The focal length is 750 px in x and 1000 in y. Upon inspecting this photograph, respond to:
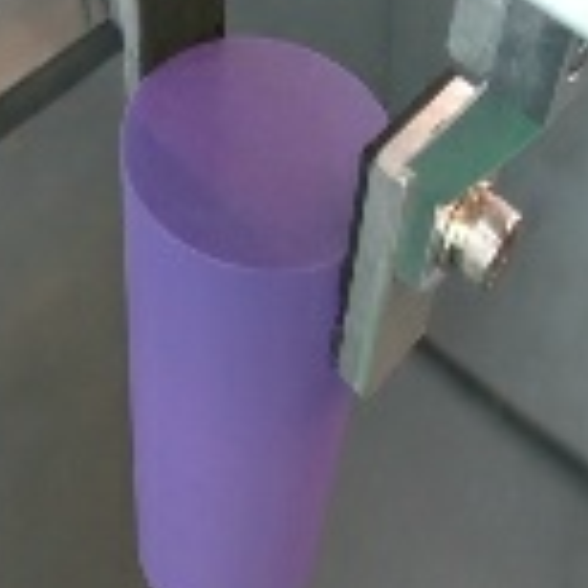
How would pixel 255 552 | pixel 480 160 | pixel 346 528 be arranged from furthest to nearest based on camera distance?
pixel 346 528 → pixel 255 552 → pixel 480 160

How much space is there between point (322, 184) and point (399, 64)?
1.501 feet

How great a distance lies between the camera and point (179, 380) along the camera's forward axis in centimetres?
14.3

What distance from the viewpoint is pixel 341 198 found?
13.8 cm

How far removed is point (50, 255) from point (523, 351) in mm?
310

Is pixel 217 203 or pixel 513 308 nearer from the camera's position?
pixel 217 203

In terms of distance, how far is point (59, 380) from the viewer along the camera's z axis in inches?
15.99

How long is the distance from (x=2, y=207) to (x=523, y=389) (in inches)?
13.44

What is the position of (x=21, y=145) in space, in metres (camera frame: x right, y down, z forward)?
(-0.149, -0.061, 0.403)

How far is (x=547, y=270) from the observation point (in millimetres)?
516

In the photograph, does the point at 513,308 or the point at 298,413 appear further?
the point at 513,308

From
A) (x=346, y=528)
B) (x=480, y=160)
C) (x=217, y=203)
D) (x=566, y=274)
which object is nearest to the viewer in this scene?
(x=480, y=160)

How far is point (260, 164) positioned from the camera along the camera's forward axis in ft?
0.462

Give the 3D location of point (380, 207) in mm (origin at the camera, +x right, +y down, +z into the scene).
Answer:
(13, -9, 116)

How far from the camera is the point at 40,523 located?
39.3 centimetres

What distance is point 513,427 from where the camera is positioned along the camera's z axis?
519mm

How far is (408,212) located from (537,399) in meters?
0.425

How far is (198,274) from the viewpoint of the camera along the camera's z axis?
0.128m

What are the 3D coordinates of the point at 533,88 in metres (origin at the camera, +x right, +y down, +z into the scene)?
(0.032, -0.020, 0.106)

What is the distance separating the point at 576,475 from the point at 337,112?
0.407 meters

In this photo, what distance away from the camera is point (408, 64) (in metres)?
0.574

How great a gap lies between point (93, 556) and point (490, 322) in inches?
11.40

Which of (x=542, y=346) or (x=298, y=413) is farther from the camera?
(x=542, y=346)
